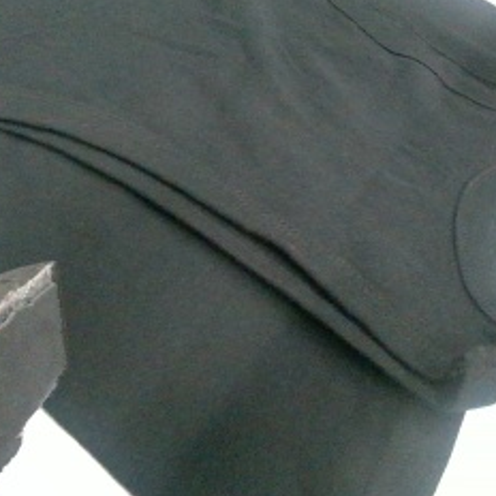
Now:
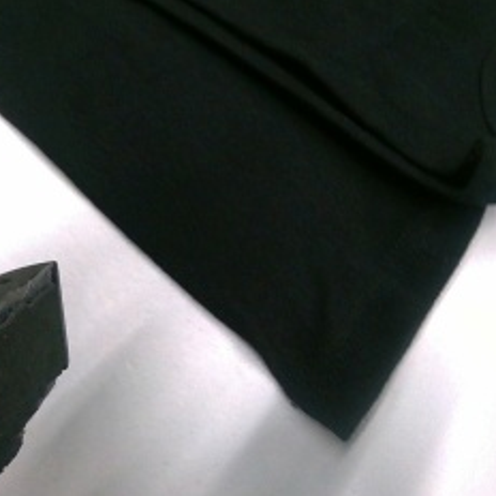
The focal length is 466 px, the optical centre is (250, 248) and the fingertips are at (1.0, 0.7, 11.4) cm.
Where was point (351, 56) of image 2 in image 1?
[329, 224]
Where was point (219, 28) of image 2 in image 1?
[194, 209]
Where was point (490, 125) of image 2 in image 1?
[468, 287]
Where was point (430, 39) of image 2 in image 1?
[404, 188]
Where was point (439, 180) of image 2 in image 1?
[424, 382]
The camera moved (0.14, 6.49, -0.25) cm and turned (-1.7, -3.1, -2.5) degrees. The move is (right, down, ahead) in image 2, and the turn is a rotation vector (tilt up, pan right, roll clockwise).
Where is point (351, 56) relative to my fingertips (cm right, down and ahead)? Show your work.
Same point in image 1: (329, 224)
Lens distortion: small
Without the rotation = (329, 224) rotated by (1.7, 3.1, 2.5) degrees = (357, 214)
Shift in y = 214 - 56 = 158 px
Pixels from centre = 214 - 248 = -34 px
Depth = (focal length × move down - pixels from centre × move ahead) / shift = (466 × 6.49 - (-34) × (-0.25)) / 158 = (3024.34 - 8.5) / 158 = 3015.84 / 158 = 19.1 cm
Right of the camera = (x - centre x) × depth / focal length = (351 - 250) × 19.1 / 466 = 4.1 cm
Down from the camera = (y - centre y) × depth / focal length = (56 - 248) × 19.1 / 466 = -7.9 cm
Offset = (right, down, depth) - fingertips = (4.1, -7.9, 19.1) - (1.0, 0.7, 11.4) = (3.1, -8.6, 7.7) cm
Between the fingers? no
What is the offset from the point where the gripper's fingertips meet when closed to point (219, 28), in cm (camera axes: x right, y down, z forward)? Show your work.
Same point in image 1: (194, 209)
Lens distortion: small
Without the rotation = (194, 209) rotated by (1.7, 3.1, 2.5) degrees = (221, 193)
Shift in y = 193 - 28 = 165 px
Pixels from centre = 193 - 248 = -55 px
Depth = (focal length × move down - pixels from centre × move ahead) / shift = (466 × 6.49 - (-55) × (-0.25)) / 165 = (3024.34 - 13.75) / 165 = 3010.59 / 165 = 18.2 cm
Right of the camera = (x - centre x) × depth / focal length = (219 - 250) × 18.2 / 466 = -1.2 cm
Down from the camera = (y - centre y) × depth / focal length = (28 - 248) × 18.2 / 466 = -8.6 cm
Offset = (right, down, depth) - fingertips = (-1.2, -8.6, 18.2) - (1.0, 0.7, 11.4) = (-2.2, -9.3, 6.8) cm
Between the fingers? no
